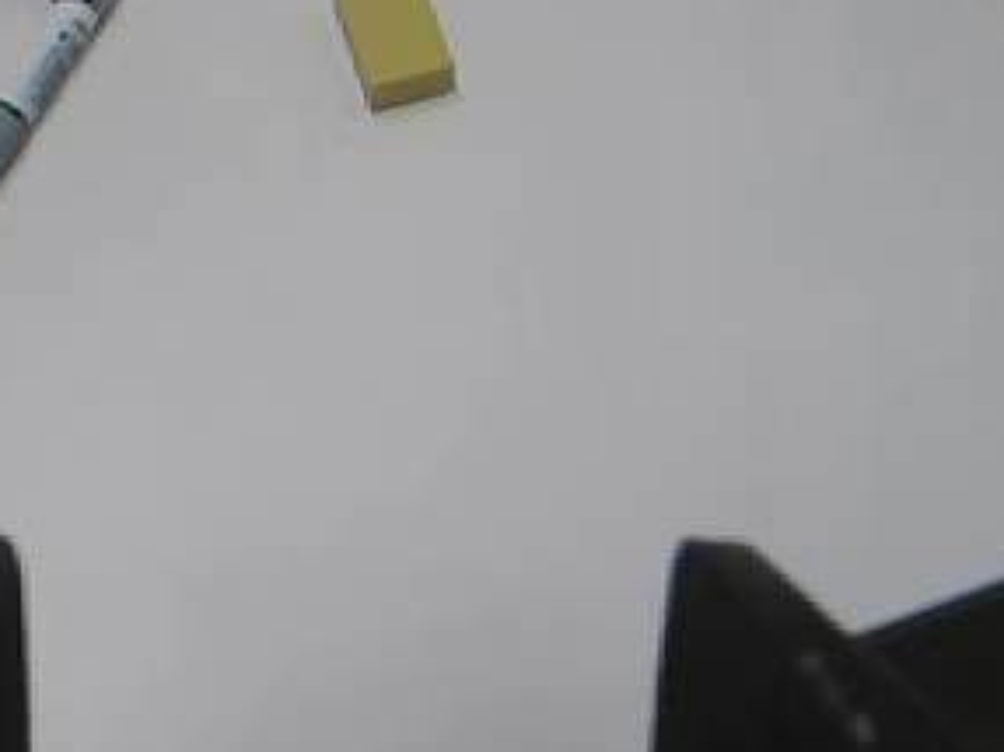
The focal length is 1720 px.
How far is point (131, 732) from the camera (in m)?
0.334
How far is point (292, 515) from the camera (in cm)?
35.6
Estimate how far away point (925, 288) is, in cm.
37.7
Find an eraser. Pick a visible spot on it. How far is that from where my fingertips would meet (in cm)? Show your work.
Where the fingertips would meet: pixel (328, 658), depth ≈ 12.0 cm
Eraser: pixel (386, 12), depth ≈ 40.8 cm
Ahead = object depth - fingertip depth = 40.8 - 12.0 = 28.8 cm
Right of the fingertips ≈ 1.9 cm
Down from the fingertips ≈ -7.8 cm
Total distance = sqrt(ahead^2 + right^2 + down^2) = sqrt(28.8^2 + 1.9^2 + (-7.8)^2) = 29.9 cm
